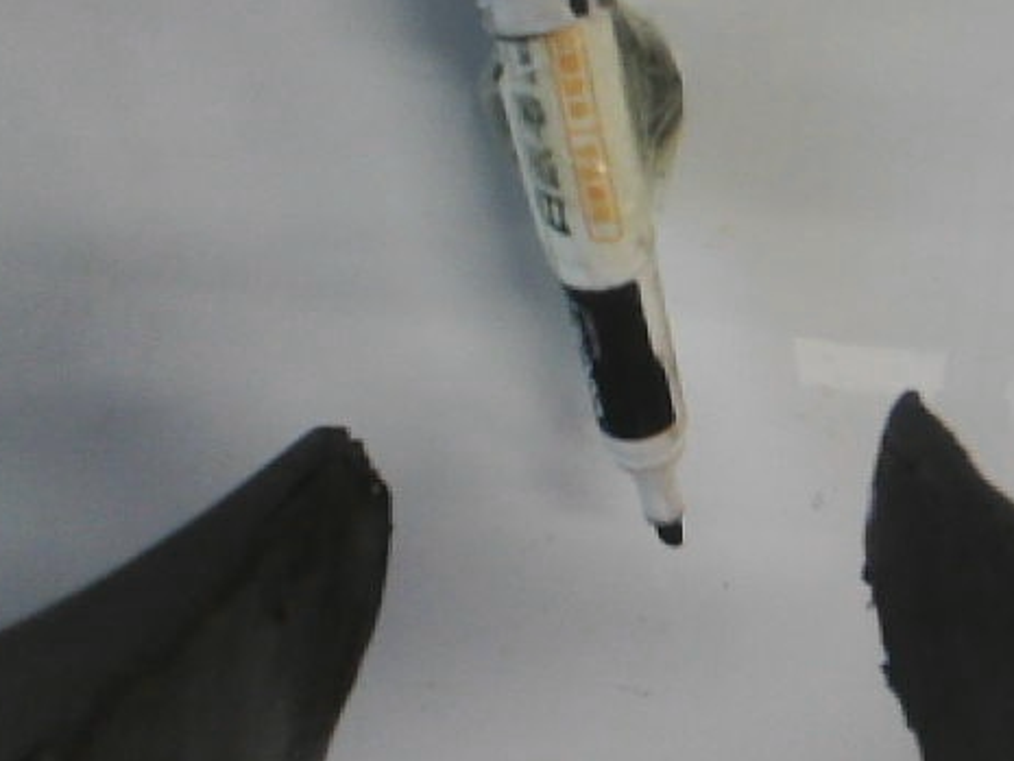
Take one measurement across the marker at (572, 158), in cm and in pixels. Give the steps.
Physical size ≈ 2.4 cm
Edges: (522, 173), (667, 133)
Apparent size = √((667 − 522)² + (173 − 133)²) = 150 px
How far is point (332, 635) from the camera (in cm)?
10.6
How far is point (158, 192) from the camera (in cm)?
17.8
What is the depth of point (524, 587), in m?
0.233
